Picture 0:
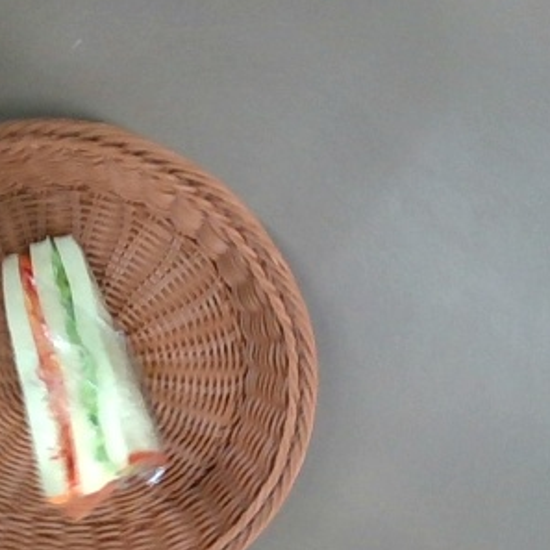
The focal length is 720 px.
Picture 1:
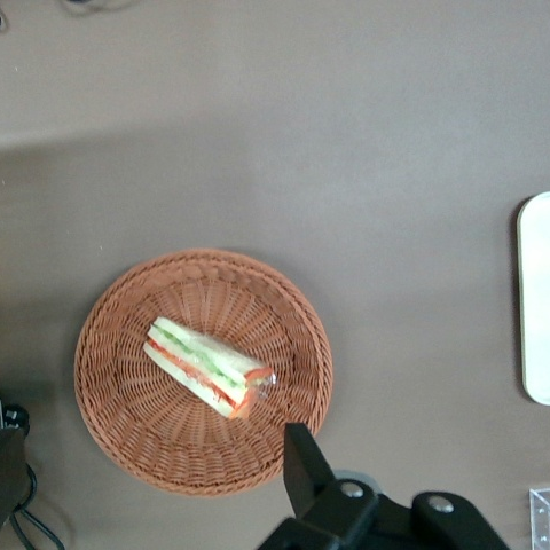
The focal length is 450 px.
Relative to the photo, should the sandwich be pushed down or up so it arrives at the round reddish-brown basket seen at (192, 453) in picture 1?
down
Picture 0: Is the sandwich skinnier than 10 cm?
yes
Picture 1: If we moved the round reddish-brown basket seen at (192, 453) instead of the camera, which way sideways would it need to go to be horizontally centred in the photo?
right
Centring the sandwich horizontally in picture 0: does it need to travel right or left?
right
